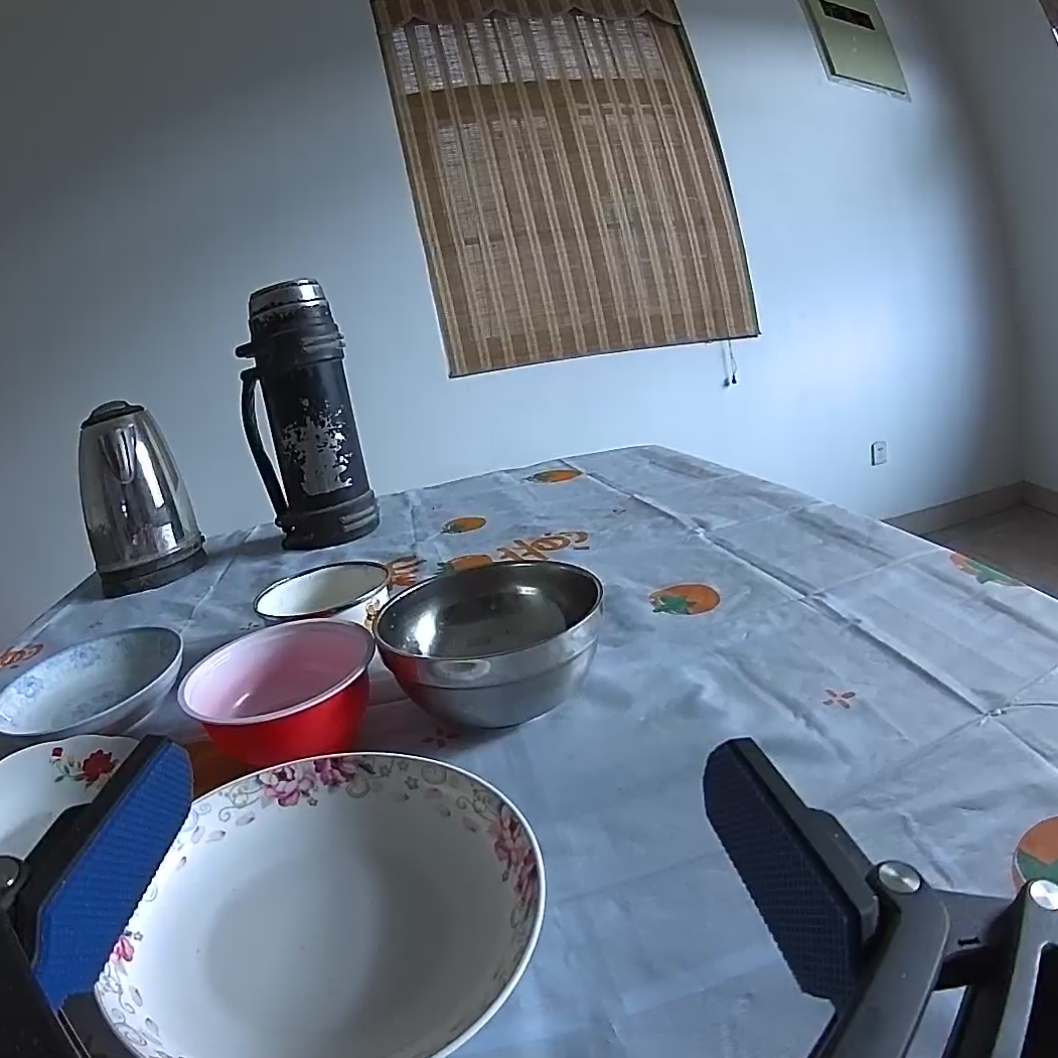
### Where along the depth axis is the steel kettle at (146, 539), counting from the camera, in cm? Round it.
75

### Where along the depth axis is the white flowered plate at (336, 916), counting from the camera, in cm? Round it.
22

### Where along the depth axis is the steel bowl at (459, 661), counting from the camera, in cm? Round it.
29

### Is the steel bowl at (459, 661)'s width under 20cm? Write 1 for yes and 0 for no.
1

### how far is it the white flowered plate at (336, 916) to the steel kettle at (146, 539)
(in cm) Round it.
66

